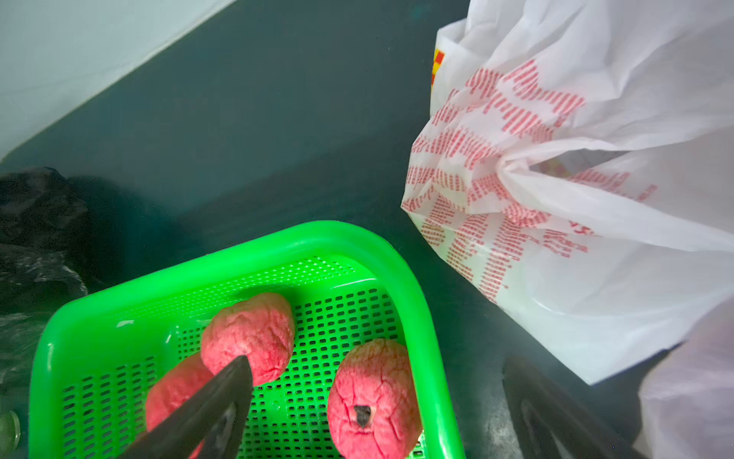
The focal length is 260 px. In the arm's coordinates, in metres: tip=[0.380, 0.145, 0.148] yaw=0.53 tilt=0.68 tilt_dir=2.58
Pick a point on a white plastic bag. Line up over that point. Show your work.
White plastic bag: pixel (597, 252)
Where the gripper would land: (422, 312)
Gap right in the picture ≈ 0.101 m
Gap up in the picture ≈ 0.044 m
Picture right, in the arm's axes = (cos(yaw), sin(yaw)) = (cos(0.53), sin(0.53)) = (0.863, 0.506)
Picture up, in the arm's axes = (-sin(yaw), cos(yaw)) = (-0.506, 0.863)
Move = gap right × picture right + gap up × picture up = 0.101 × (0.863, 0.506) + 0.044 × (-0.506, 0.863) = (0.065, 0.089) m
Goal = tip + move = (0.380, 0.145) + (0.065, 0.089) = (0.445, 0.234) m
Length of the move = √(0.065² + 0.089²) = 0.110 m
Lined up already (within 0.02 m)? 0.110 ≥ 0.02, so no
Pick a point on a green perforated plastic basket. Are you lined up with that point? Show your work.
Green perforated plastic basket: pixel (118, 337)
Where the gripper would land: (422, 312)
Gap right in the picture ≈ -0.298 m
Gap up in the picture ≈ -0.034 m
Picture right, in the arm's axes = (cos(yaw), sin(yaw)) = (cos(0.53), sin(0.53)) = (0.863, 0.506)
Picture up, in the arm's axes = (-sin(yaw), cos(yaw)) = (-0.506, 0.863)
Move = gap right × picture right + gap up × picture up = -0.298 × (0.863, 0.506) + (-0.034) × (-0.506, 0.863) = (-0.240, -0.180) m
Goal = tip + move = (0.380, 0.145) + (-0.240, -0.180) = (0.140, -0.035) m
Length of the move = √((-0.240)² + (-0.180)²) = 0.300 m
Lined up (within 0.02 m)? 0.300 ≥ 0.02, so no
